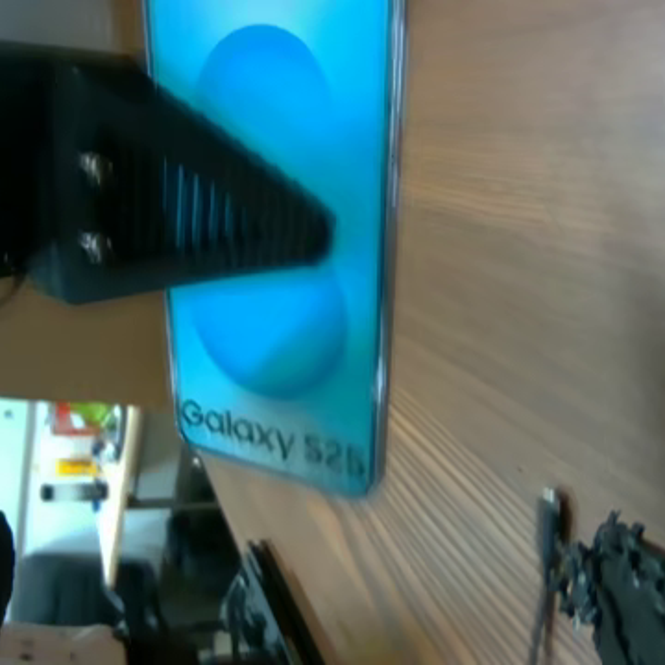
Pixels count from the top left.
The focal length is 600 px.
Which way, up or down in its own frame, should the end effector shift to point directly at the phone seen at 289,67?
up
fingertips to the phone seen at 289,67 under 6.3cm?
no
